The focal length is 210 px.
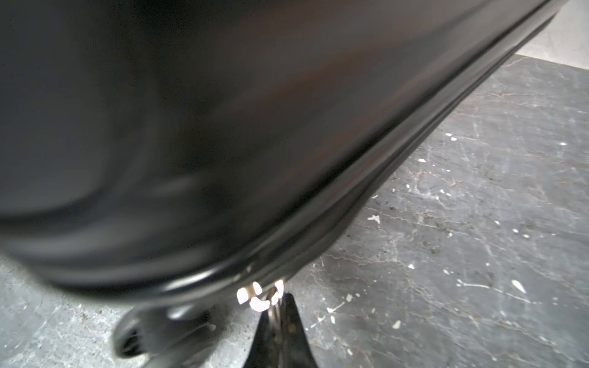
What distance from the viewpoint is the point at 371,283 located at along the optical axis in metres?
0.170

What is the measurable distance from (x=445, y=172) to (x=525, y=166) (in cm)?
8.1

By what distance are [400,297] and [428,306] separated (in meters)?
0.020

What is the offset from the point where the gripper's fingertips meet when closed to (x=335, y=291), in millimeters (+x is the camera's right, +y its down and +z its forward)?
(41, 31, 74)

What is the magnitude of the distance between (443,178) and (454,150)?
0.139ft

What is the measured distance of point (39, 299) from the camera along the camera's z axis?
0.599 feet

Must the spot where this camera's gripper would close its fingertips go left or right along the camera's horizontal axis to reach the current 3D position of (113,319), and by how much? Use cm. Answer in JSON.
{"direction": "left", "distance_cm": 14.2}

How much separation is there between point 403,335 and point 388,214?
0.296 ft

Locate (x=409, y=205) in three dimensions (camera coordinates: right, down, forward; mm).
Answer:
(122, 20, 201)

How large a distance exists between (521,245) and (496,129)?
0.134 meters

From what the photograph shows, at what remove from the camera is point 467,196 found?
201 mm

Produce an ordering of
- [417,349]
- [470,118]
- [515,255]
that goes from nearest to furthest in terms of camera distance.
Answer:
[417,349] → [515,255] → [470,118]

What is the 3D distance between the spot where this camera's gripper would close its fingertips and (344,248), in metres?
0.104

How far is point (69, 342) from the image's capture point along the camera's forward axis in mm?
164

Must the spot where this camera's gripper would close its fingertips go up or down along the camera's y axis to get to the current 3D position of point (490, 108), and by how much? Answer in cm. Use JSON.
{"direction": "up", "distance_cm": 13.9}

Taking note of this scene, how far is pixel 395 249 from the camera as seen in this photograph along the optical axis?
182 millimetres

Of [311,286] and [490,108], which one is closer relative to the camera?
[311,286]

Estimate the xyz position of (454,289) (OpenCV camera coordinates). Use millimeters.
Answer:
(135, 78, 163)

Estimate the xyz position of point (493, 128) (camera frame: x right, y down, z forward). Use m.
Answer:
(0.245, -0.061, 0.242)

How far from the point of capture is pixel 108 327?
16.8 centimetres

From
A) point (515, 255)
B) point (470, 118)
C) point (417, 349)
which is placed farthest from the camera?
point (470, 118)

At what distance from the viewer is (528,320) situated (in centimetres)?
15.1

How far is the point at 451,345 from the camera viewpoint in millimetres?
146

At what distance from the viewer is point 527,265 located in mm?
168

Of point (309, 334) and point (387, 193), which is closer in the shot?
point (309, 334)

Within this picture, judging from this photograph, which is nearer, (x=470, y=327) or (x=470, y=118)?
(x=470, y=327)

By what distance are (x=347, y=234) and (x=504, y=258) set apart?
0.420 feet
